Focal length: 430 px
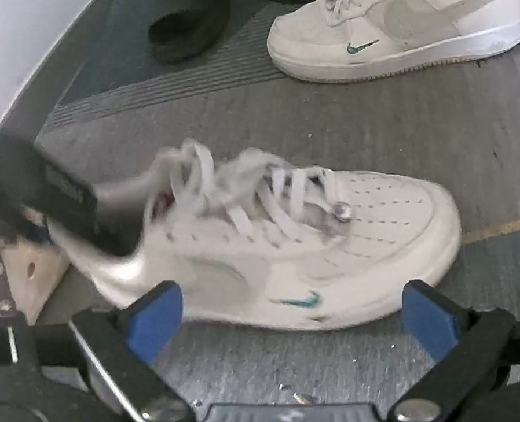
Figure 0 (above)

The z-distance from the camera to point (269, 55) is 0.499 m.
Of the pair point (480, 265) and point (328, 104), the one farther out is point (328, 104).
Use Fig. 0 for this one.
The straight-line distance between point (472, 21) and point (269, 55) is 0.246 m.
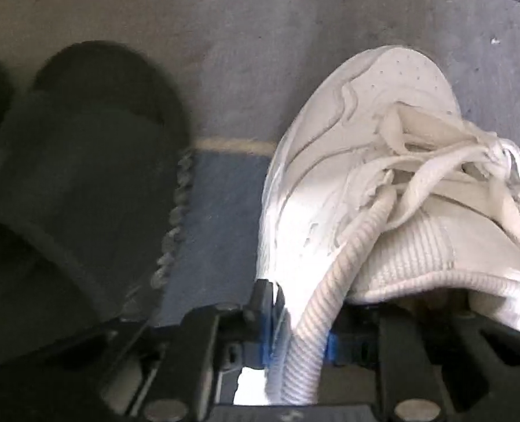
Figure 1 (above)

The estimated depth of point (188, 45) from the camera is 0.277 m.
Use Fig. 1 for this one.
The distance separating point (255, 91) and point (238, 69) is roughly 0.021 m.
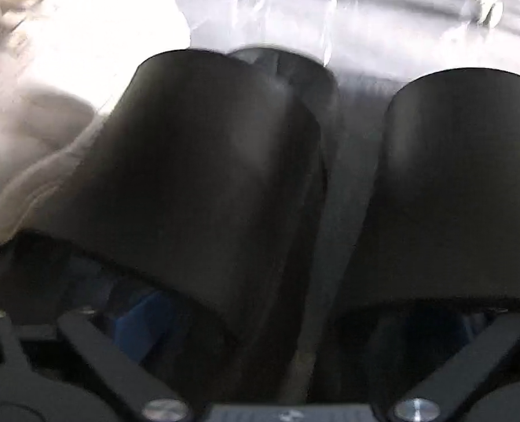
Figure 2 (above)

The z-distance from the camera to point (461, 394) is 0.060 m.
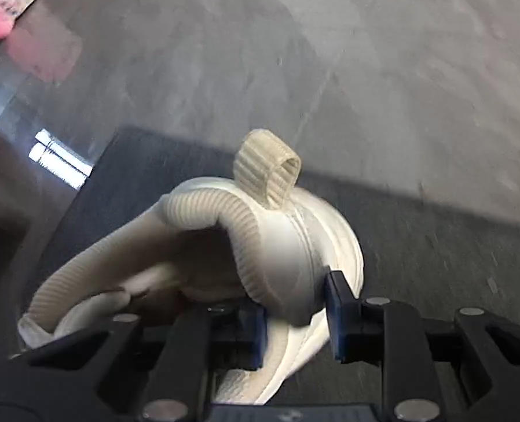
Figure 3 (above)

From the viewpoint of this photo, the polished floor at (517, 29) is 0.248 m away.
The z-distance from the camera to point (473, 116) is 0.238 m.
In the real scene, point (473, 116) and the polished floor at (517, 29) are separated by 0.089 m, point to point.
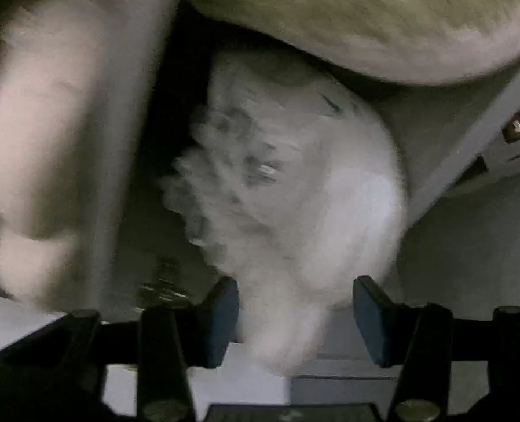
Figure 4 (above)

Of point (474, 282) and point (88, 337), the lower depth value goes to point (88, 337).
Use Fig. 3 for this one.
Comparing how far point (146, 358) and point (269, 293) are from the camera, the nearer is point (146, 358).
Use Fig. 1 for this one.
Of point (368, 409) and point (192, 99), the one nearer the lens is point (368, 409).
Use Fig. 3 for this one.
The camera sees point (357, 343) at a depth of 0.096 m.
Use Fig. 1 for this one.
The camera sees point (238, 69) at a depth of 0.272 m.
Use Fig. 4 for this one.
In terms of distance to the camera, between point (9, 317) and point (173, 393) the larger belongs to point (9, 317).
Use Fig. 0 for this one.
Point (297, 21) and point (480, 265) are 0.305 m apart.
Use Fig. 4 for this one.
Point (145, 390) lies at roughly 0.066 m from the camera.
